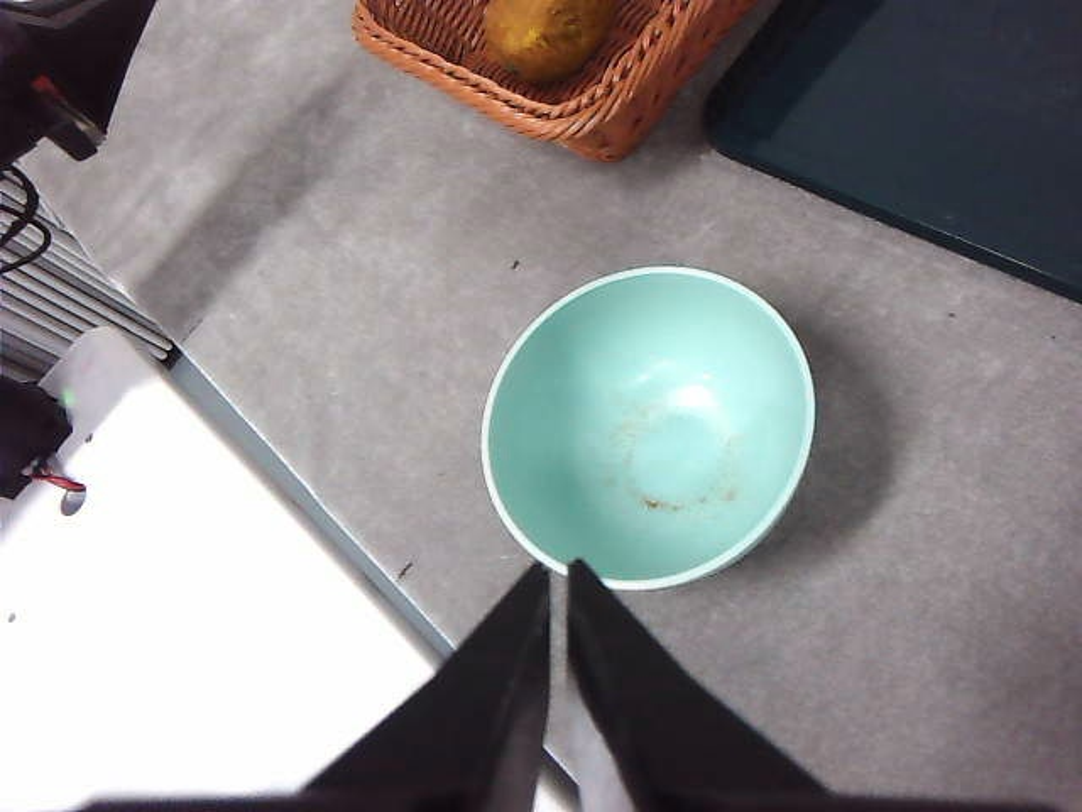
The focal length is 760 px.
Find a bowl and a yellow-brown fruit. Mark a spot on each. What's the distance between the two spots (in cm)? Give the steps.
Bowl: at (648, 422), depth ≈ 32.5 cm
Yellow-brown fruit: at (545, 34), depth ≈ 37.2 cm
Gap across the image ≈ 19.2 cm
Depth gap = 37.2 - 32.5 = 4.7 cm
Distance = √(gap across the image² + depth gap²) = √(19.2² + 4.7²) = 19.8 cm
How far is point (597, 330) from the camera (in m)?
0.308
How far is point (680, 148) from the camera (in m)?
0.372
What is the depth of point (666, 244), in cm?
35.5
